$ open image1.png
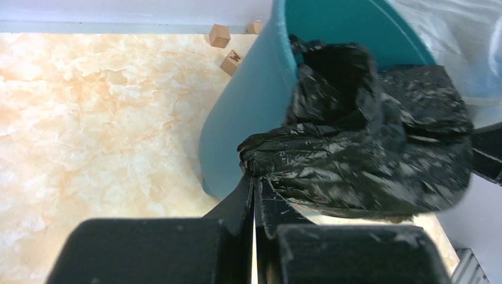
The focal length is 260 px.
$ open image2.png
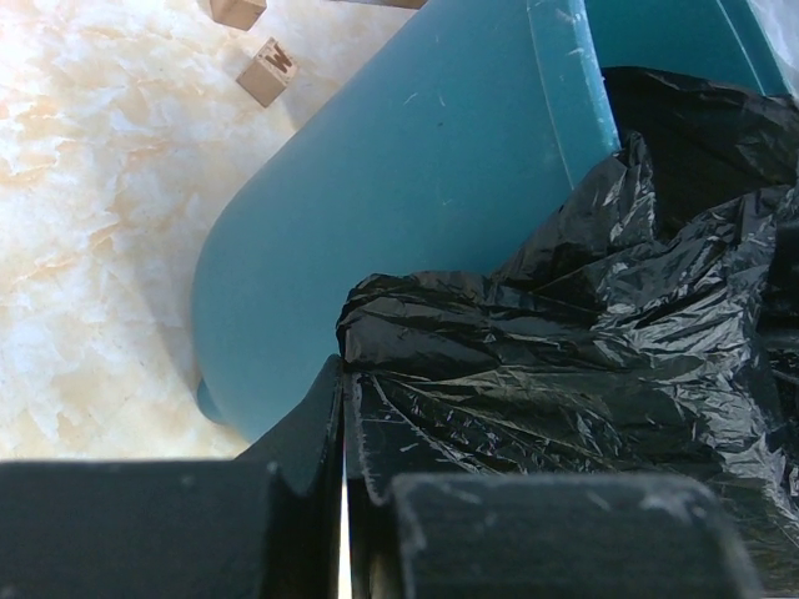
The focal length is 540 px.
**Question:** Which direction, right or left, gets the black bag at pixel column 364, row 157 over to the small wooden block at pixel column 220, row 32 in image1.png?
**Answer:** left

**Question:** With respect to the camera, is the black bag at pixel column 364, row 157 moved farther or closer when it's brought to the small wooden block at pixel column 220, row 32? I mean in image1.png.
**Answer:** farther

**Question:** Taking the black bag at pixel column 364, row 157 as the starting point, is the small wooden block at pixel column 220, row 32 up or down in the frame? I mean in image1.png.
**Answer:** up

